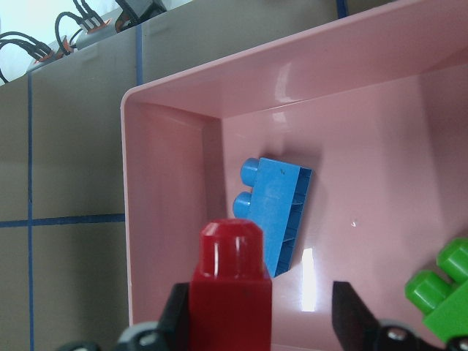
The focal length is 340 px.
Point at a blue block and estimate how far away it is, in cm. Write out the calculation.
Location: (275, 202)
Endpoints: (233, 208), (299, 224)
Size in pixels = √((299 - 233)² + (224 - 208)²) = 68 px
Physical size ≈ 6.1 cm
Distance = focal length · physical size / size in pixels = 340 · 6.1 / 68 = 30.5 cm
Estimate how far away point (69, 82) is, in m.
0.479
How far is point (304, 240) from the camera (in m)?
0.299
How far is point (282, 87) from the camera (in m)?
0.267
